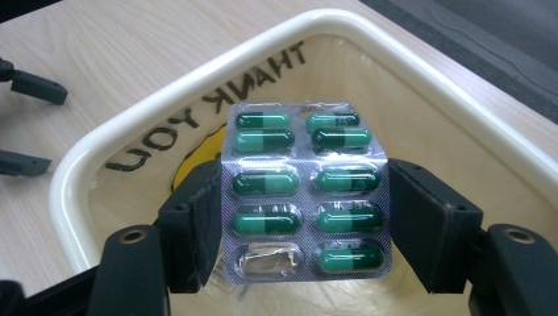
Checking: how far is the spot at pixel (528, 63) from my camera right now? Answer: 128.4 cm.
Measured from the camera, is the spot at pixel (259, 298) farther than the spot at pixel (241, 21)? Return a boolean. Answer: False
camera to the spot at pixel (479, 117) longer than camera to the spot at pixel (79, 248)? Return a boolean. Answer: True
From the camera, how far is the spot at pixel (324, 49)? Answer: 15.6 cm.
